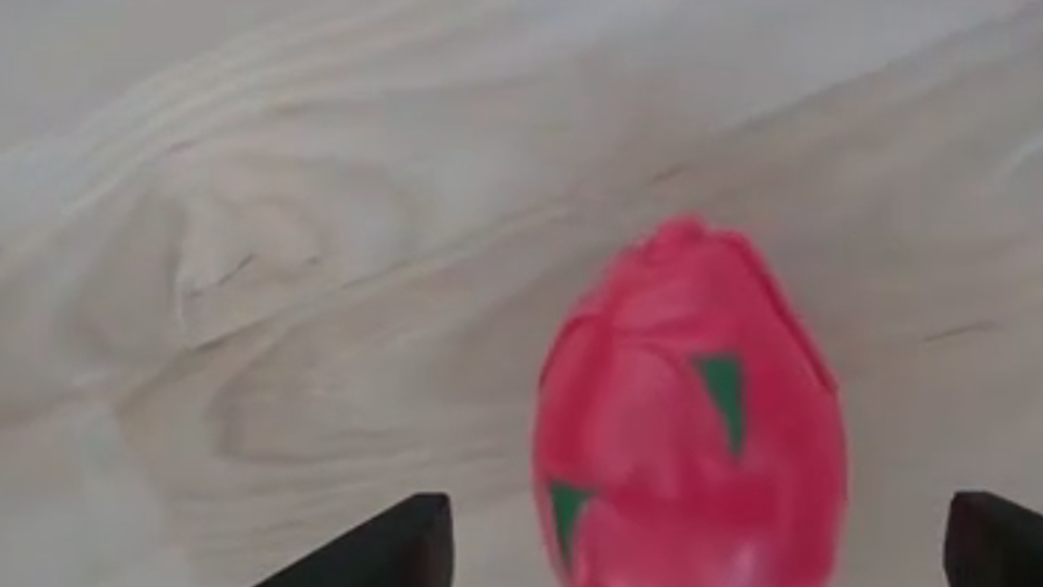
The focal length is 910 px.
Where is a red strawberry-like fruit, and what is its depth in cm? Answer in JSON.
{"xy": [686, 493], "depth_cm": 11.9}
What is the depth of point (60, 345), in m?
0.175
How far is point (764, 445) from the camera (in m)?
0.120
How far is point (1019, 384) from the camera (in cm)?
15.6
